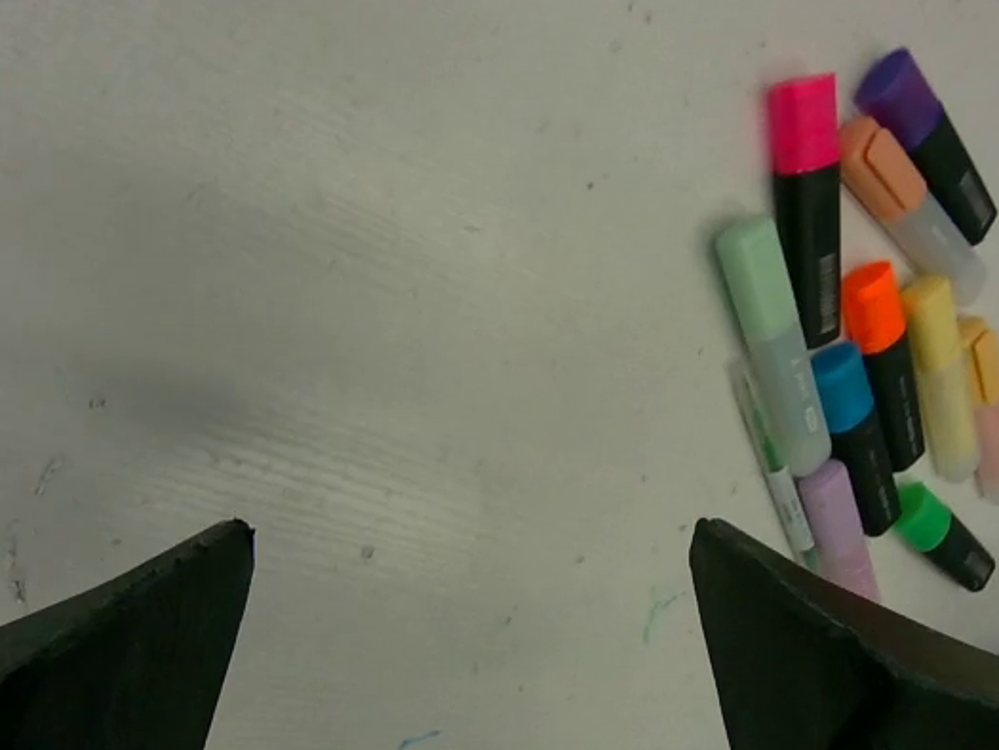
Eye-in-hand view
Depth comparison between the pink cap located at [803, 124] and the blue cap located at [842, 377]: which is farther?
The blue cap.
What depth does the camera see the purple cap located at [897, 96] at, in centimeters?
28.8 centimeters.
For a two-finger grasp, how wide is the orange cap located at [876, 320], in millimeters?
25 millimeters.
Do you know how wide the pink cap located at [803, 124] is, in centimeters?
2.5 centimeters.
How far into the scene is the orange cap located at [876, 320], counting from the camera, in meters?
0.314 meters.
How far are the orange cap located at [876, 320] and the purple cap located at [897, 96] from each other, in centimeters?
8.9 centimeters.
